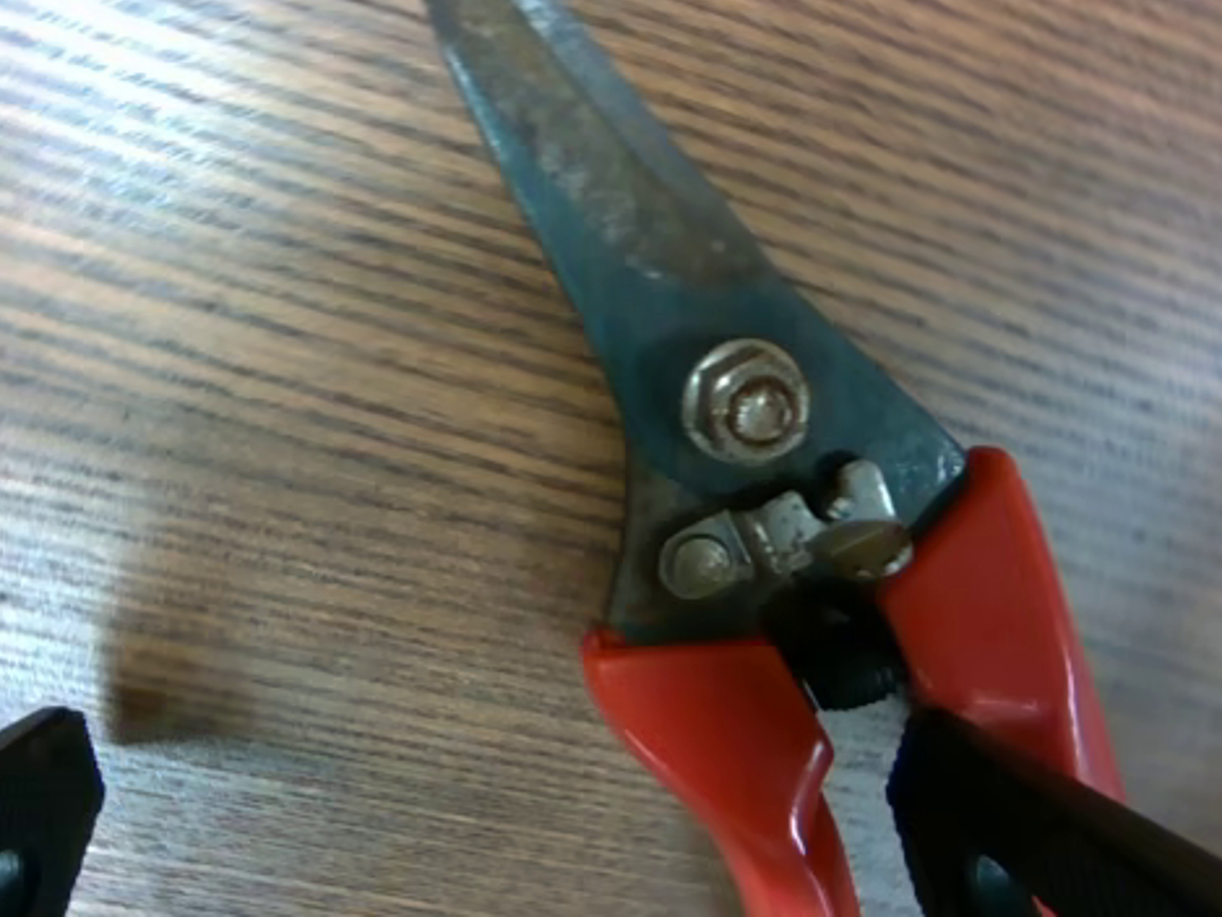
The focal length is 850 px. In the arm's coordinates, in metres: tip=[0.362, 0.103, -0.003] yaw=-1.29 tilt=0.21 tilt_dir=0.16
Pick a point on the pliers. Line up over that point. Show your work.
Pliers: at (840, 574)
Going straight down, the gripper lands at: (492, 701)
Offset right in the picture ≈ 0.038 m
Offset up in the picture ≈ 0.021 m
Picture right, in the arm's axes = (cos(yaw), sin(yaw)) = (cos(-1.29), sin(-1.29)) = (0.277, -0.961)
Picture up, in the arm's axes = (-sin(yaw), cos(yaw)) = (0.961, 0.277)
Move = offset right * picture right + offset up * picture up = 0.038 * (0.277, -0.961) + 0.021 * (0.961, 0.277) = (0.031, -0.031) m
Goal = tip + move = (0.362, 0.103) + (0.031, -0.031) = (0.393, 0.072) m
Distance to move = sqrt(0.031^2 + (-0.031)^2) = 0.044 m
Lined up before moving (within 0.02 m)? 0.044 >= 0.02, so no
